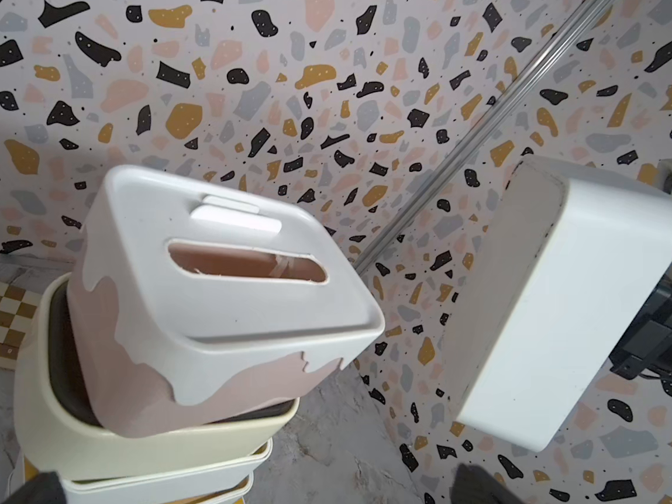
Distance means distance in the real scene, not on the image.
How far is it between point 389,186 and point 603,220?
755mm

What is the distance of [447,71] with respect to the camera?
0.826 m

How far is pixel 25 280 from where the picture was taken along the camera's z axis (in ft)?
1.916

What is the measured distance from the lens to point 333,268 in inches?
11.72

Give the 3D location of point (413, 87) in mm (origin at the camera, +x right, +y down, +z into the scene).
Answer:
(140, -295, 813)

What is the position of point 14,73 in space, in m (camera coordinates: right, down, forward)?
(-0.422, -0.222, 0.456)

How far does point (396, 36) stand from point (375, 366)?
739 mm

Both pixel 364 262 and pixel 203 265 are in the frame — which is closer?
pixel 203 265

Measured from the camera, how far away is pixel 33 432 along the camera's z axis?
7.49 inches

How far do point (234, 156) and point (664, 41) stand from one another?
758mm

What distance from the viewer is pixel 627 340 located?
1.033ft

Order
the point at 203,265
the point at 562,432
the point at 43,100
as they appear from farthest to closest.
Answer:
the point at 562,432
the point at 43,100
the point at 203,265

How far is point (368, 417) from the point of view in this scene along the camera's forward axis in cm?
93.3

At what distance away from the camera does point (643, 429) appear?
0.732 m

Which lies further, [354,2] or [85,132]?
[354,2]

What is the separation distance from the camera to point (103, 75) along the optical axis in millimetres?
516

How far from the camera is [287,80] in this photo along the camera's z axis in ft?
2.194

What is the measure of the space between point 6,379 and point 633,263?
68.0 centimetres

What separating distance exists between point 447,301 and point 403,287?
0.120 m

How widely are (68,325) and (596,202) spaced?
0.308m

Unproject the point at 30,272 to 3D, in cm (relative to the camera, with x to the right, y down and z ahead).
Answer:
(-53.6, 3.4, 60.4)

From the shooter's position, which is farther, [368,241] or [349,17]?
[368,241]

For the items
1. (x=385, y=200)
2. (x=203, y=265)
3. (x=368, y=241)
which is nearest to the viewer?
(x=203, y=265)
